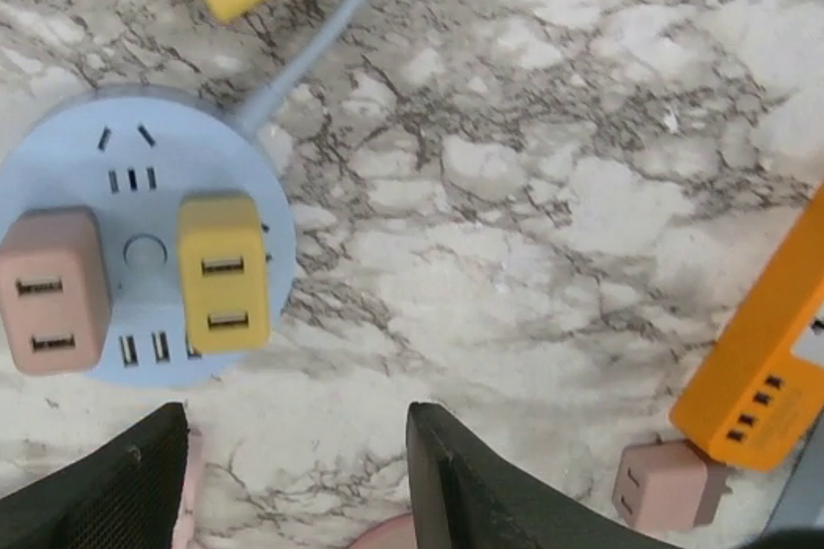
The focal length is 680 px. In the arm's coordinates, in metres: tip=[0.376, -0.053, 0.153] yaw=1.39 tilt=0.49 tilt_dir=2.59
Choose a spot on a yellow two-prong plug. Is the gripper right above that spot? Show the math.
Yellow two-prong plug: pixel (219, 244)
Spot straight below the gripper: (263, 304)
Error right in the picture ≈ -0.013 m
Error up in the picture ≈ 0.019 m
Picture right, in the arm's axes = (cos(yaw), sin(yaw)) = (cos(1.39), sin(1.39)) = (0.180, 0.984)
Picture up, in the arm's axes = (-sin(yaw), cos(yaw)) = (-0.984, 0.180)
Move = error right · picture right + error up · picture up = -0.013 · (0.180, 0.984) + 0.019 · (-0.984, 0.180) = (-0.021, -0.009) m
Target = tip + move = (0.376, -0.053) + (-0.021, -0.009) = (0.355, -0.062) m
Length of the move = √((-0.021)² + (-0.009)²) = 0.023 m
Lined up (within 0.02 m)? 0.023 ≥ 0.02, so no
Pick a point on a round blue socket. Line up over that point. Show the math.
Round blue socket: pixel (131, 148)
Spot straight below the gripper: (263, 304)
Error right in the picture ≈ -0.038 m
Error up in the picture ≈ 0.041 m
Picture right, in the arm's axes = (cos(yaw), sin(yaw)) = (cos(1.39), sin(1.39)) = (0.180, 0.984)
Picture up, in the arm's axes = (-sin(yaw), cos(yaw)) = (-0.984, 0.180)
Move = error right · picture right + error up · picture up = -0.038 · (0.180, 0.984) + 0.041 · (-0.984, 0.180) = (-0.047, -0.030) m
Target = tip + move = (0.376, -0.053) + (-0.047, -0.030) = (0.329, -0.083) m
Length of the move = √((-0.047)² + (-0.030)²) = 0.056 m
Lined up before moving (within 0.02 m)? 0.056 ≥ 0.02, so no
